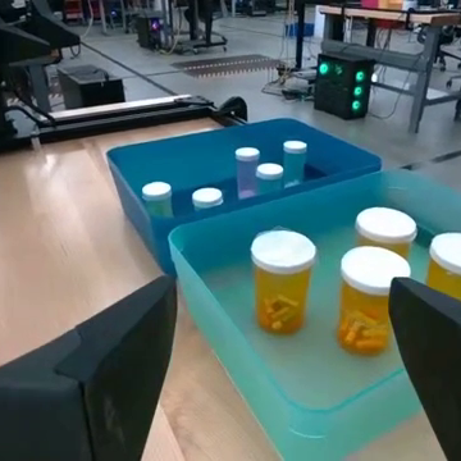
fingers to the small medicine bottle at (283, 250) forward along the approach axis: 17 cm
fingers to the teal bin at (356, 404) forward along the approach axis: 6 cm
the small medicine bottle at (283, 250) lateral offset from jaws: Right by 2 cm
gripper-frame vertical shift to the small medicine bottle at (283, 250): Down by 6 cm
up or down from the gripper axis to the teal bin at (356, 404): Down
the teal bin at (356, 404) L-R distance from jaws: Right by 4 cm
